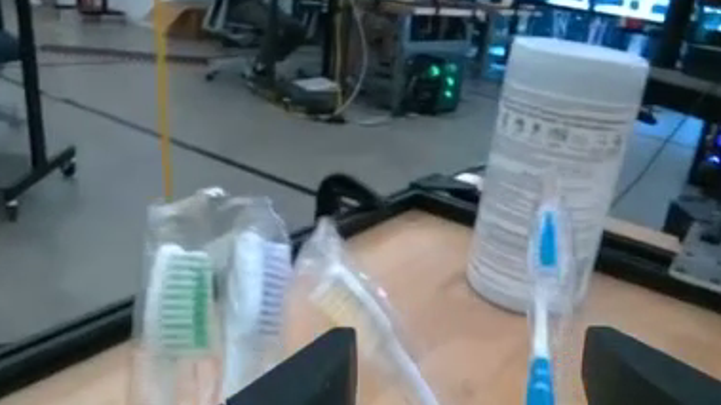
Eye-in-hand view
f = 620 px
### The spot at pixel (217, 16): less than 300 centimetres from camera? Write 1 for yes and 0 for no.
0

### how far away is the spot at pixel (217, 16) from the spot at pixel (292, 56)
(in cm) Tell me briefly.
approx 64 centimetres

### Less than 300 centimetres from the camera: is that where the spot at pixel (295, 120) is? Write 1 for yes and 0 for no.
0

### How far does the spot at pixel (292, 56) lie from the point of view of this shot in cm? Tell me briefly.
Maybe 510 centimetres.

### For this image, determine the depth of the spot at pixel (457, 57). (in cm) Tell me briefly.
477 centimetres.

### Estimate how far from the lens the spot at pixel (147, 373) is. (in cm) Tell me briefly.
Around 16 centimetres.

